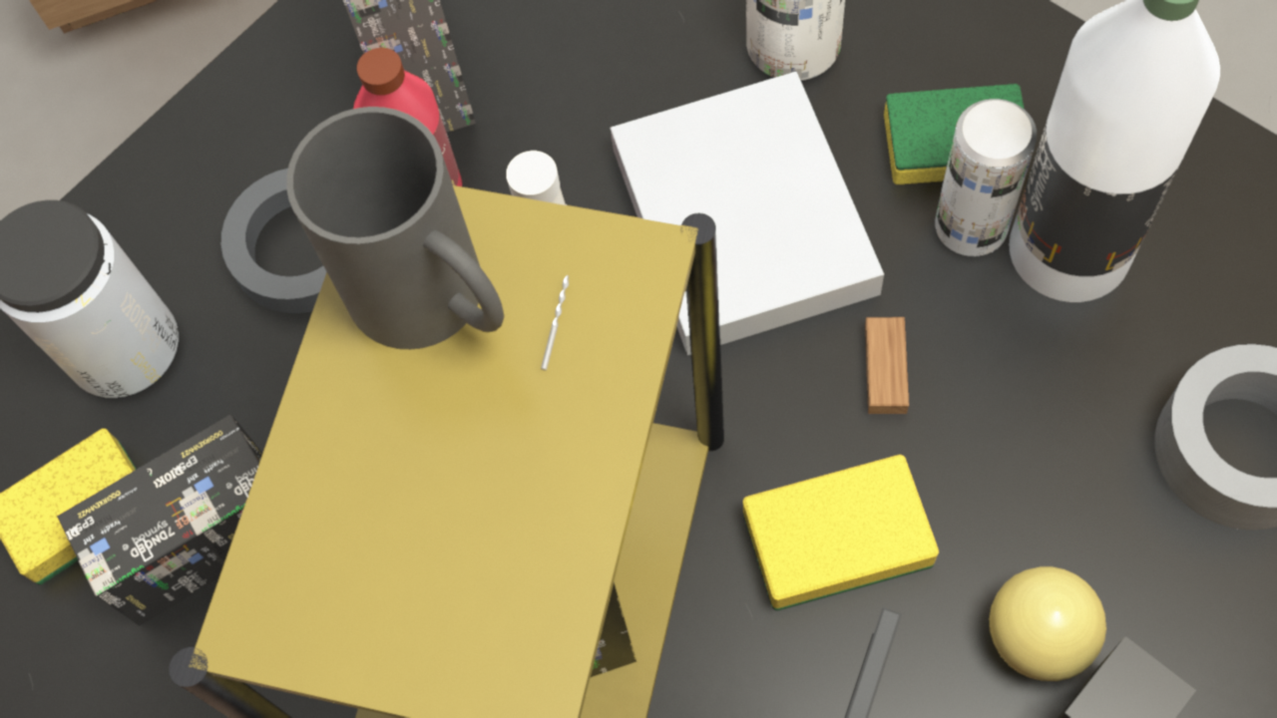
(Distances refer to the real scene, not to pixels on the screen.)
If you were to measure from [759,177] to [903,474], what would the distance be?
249 millimetres

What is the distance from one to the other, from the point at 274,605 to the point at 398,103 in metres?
0.43

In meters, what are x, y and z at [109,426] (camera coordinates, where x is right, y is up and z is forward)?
(-0.385, -0.049, 1.128)

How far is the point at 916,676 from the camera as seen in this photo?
40.03 inches

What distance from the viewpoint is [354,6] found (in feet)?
3.45

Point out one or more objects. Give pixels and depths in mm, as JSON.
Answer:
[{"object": "sponge", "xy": [839, 533], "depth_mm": 1027}]

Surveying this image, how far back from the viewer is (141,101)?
7.265ft

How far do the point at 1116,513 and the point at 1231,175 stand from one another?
28.6 centimetres

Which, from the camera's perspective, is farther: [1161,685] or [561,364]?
[1161,685]

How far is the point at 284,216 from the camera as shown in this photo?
1.19 m

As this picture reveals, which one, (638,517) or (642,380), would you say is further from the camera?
(638,517)

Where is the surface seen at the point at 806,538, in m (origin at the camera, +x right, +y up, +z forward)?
(0.111, -0.119, 1.028)

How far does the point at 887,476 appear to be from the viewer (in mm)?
1041

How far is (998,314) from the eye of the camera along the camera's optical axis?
1119 millimetres

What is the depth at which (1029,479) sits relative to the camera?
1.07 m

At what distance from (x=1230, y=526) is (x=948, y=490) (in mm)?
188

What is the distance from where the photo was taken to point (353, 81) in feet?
4.06

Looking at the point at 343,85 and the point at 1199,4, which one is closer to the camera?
the point at 343,85
